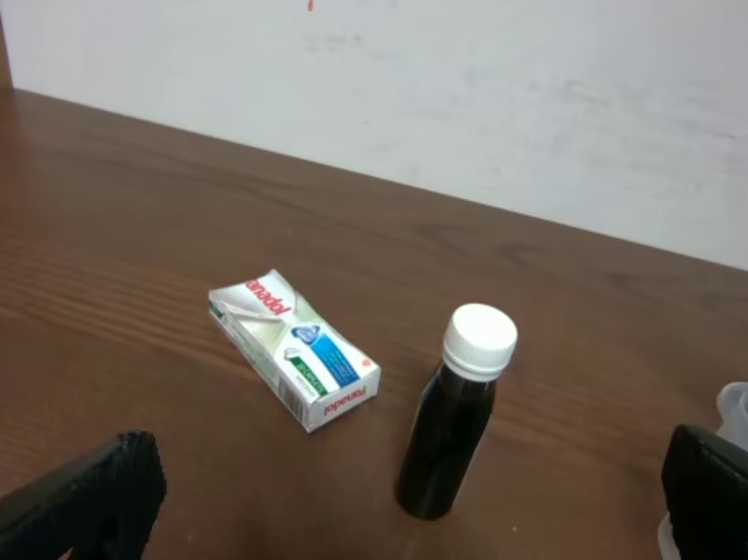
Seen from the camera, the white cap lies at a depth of 0.222 m.
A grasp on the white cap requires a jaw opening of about 0.028 m.
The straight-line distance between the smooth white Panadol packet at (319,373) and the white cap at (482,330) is 0.112 m.
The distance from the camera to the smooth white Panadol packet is 0.295 m.
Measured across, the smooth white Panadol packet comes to 0.048 m.
